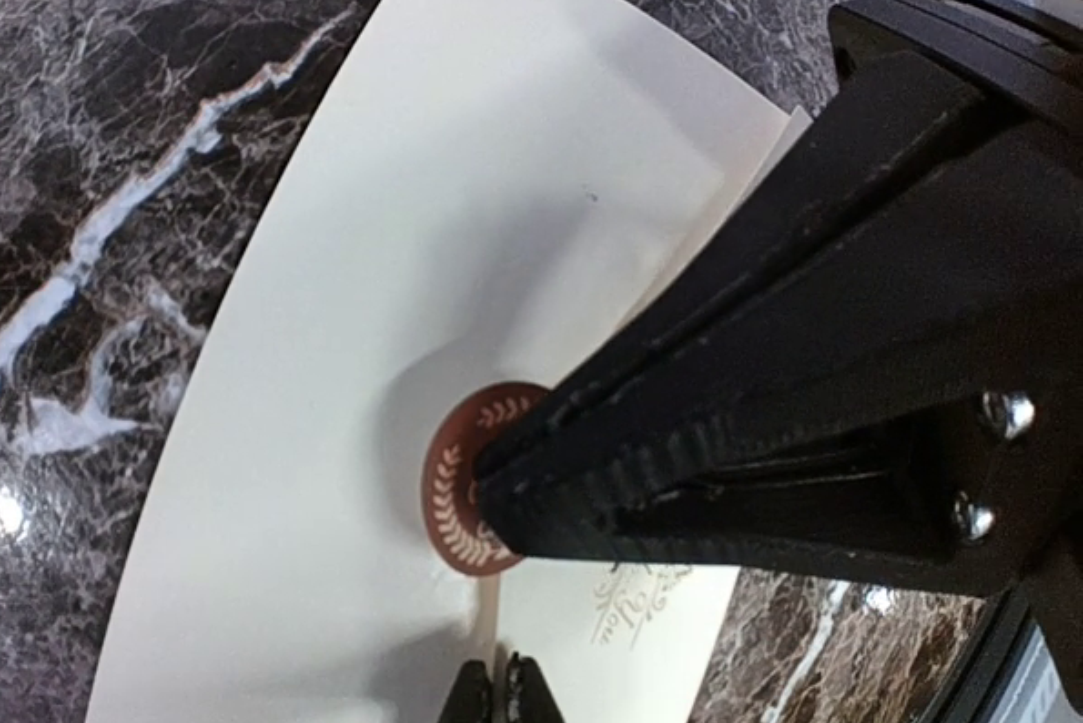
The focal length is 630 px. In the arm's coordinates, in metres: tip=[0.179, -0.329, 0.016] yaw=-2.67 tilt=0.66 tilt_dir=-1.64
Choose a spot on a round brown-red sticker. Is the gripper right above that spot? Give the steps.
Round brown-red sticker: at (466, 541)
Where the gripper would land: (488, 673)
Offset right in the picture ≈ -0.008 m
Offset up in the picture ≈ 0.026 m
Picture right, in the arm's axes = (cos(yaw), sin(yaw)) = (cos(-2.67), sin(-2.67)) = (-0.891, -0.454)
Picture up, in the arm's axes = (-sin(yaw), cos(yaw)) = (0.454, -0.891)
Move = offset right · picture right + offset up · picture up = -0.008 · (-0.891, -0.454) + 0.026 · (0.454, -0.891) = (0.019, -0.020) m
Goal = tip + move = (0.179, -0.329) + (0.019, -0.020) = (0.198, -0.349) m
Distance to move = √(0.019² + (-0.020)²) = 0.028 m
Lined up (within 0.02 m)? 0.028 ≥ 0.02, so no
